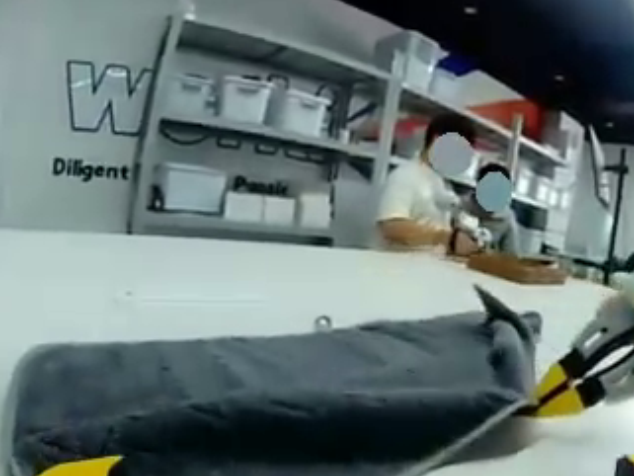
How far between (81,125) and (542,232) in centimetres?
477.1

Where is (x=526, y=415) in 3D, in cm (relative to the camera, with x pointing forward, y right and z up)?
(31.3, 18.4, -15.7)

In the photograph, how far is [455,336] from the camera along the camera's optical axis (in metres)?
0.536

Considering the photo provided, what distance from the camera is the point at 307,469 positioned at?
0.232 meters

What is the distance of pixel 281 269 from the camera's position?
91.1 centimetres

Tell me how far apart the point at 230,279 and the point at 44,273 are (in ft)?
1.097

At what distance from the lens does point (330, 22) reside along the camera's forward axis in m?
3.165

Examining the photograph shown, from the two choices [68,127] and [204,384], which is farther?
[68,127]

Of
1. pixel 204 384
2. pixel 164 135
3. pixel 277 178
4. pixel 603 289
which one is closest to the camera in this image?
pixel 204 384

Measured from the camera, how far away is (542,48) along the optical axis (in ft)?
11.145

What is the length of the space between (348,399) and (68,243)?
0.845 metres

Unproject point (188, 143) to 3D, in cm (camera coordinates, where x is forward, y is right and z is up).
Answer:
(278.5, -90.3, 66.9)

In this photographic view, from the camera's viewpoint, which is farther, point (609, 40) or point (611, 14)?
point (609, 40)

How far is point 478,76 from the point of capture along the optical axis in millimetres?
4257

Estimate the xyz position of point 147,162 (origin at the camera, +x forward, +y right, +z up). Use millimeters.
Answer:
(2085, -911, 411)

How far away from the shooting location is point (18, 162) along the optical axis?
7.093 feet

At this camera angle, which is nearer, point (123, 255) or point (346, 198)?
point (123, 255)

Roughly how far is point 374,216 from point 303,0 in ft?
6.943

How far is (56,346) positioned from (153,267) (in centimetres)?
40.7

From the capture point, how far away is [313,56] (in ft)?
8.423

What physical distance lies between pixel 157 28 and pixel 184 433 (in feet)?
9.732

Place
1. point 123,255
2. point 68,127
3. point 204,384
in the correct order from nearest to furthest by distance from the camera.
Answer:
1. point 204,384
2. point 123,255
3. point 68,127

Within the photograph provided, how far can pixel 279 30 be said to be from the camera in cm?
294.5
